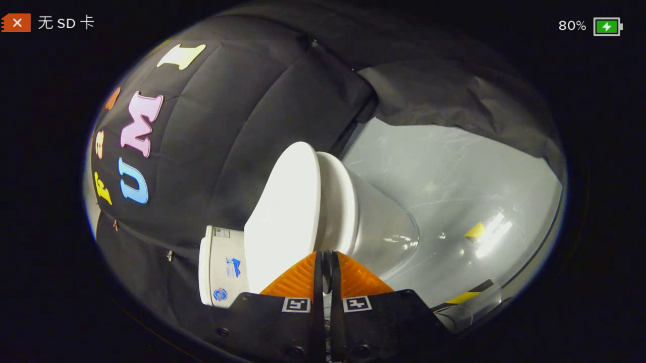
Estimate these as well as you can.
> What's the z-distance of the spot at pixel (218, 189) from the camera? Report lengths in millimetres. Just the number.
789
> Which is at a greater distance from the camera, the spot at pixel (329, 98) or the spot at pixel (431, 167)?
spot at pixel (329, 98)
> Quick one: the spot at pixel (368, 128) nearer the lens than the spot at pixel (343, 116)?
yes
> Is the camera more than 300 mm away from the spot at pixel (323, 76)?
yes
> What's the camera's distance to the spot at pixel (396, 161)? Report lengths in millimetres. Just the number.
556
